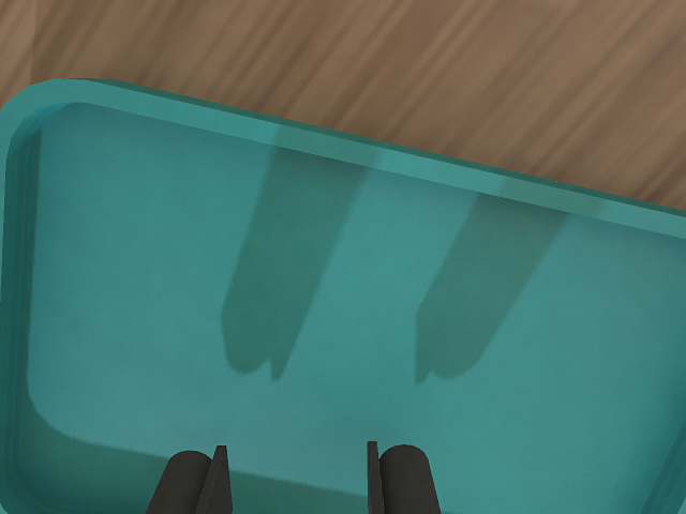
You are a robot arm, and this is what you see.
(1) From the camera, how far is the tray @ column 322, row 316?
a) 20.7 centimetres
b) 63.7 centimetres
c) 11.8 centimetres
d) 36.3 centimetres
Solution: c) 11.8 centimetres
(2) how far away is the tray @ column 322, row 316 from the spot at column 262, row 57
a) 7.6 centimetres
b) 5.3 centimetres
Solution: b) 5.3 centimetres
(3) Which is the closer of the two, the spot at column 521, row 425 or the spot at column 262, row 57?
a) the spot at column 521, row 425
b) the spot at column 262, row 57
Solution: b) the spot at column 262, row 57
